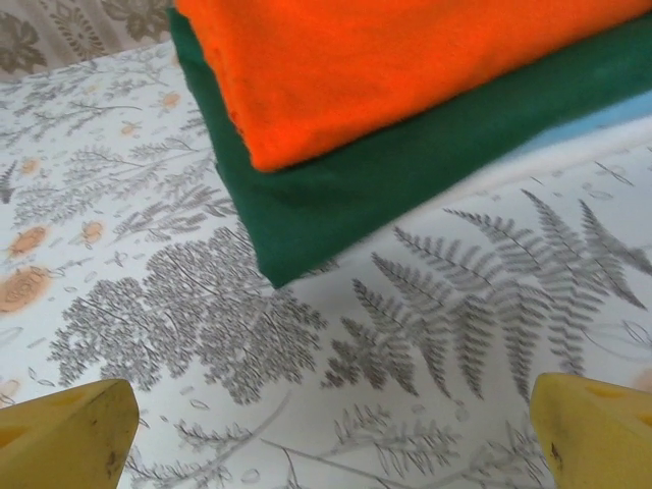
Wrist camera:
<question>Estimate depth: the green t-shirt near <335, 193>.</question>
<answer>16.5 centimetres</answer>
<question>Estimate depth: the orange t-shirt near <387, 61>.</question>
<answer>16.6 centimetres</answer>
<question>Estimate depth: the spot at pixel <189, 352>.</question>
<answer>19.0 centimetres</answer>
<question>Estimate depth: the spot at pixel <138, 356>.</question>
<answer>19.4 centimetres</answer>
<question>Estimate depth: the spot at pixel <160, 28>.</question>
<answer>40.6 centimetres</answer>
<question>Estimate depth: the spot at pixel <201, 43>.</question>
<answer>22.3 centimetres</answer>
